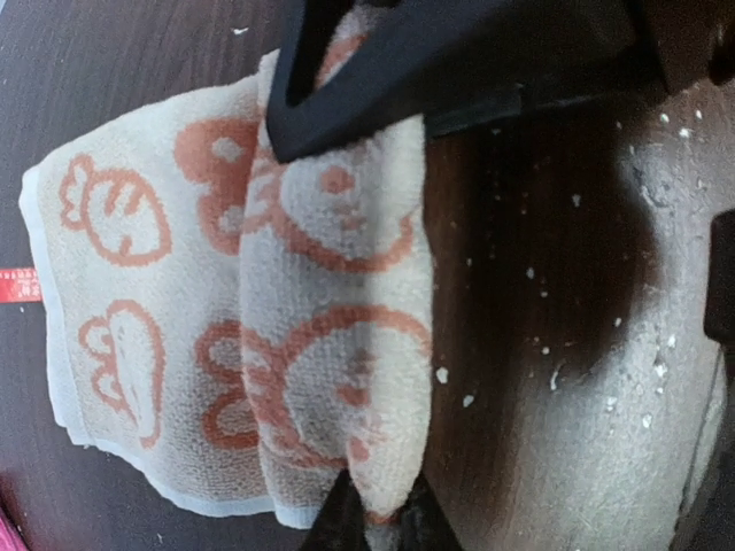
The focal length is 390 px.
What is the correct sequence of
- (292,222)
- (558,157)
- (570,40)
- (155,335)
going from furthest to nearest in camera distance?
(155,335) > (558,157) > (292,222) > (570,40)

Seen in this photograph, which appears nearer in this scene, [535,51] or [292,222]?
[535,51]

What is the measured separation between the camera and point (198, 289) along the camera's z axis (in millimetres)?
113

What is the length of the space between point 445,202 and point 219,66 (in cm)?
10.1

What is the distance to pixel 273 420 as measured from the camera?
81 mm

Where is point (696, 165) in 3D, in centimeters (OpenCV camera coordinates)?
(9.1, -3.5, 8.0)

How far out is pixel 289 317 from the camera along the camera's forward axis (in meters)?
0.072

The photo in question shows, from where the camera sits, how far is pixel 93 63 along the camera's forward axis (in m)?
0.147

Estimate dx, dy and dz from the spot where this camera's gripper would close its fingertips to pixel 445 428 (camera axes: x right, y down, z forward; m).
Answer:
(0.018, -0.014, 0.009)

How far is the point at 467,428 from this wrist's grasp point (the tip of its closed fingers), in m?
0.029

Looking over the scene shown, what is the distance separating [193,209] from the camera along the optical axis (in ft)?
0.373

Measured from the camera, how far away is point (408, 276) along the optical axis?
65mm

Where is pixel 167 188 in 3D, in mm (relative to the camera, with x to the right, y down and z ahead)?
(-72, -34, 117)

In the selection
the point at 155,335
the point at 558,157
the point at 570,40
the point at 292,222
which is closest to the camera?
the point at 570,40

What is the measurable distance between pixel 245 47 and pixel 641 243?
146 mm

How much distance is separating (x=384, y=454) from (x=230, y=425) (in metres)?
0.063

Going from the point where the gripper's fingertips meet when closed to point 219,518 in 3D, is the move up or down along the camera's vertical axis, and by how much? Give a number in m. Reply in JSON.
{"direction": "down", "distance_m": 0.038}

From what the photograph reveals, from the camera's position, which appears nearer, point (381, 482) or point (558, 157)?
point (381, 482)

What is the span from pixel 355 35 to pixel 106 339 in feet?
0.457

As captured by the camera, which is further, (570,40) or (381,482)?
(381,482)

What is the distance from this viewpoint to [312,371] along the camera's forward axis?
72mm

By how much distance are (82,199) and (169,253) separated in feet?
0.192

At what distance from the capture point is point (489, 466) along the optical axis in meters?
0.098

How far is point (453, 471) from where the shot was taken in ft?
0.332

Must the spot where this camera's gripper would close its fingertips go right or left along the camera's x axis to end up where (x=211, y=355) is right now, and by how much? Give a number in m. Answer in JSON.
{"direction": "left", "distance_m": 0.052}

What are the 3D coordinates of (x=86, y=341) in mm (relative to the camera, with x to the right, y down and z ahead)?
(-122, 23, 130)
